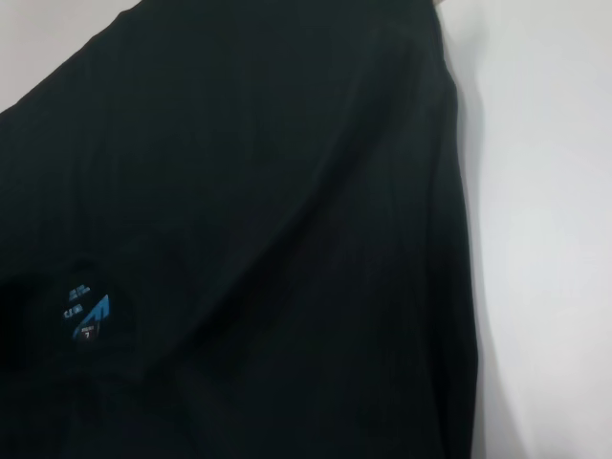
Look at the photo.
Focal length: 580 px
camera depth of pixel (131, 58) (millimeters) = 511
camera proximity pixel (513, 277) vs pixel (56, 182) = pixel (513, 277)
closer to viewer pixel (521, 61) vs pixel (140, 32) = pixel (521, 61)
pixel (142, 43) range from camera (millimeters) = 511
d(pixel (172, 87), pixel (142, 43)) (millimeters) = 77
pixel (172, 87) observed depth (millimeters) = 465
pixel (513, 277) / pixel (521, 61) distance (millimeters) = 129
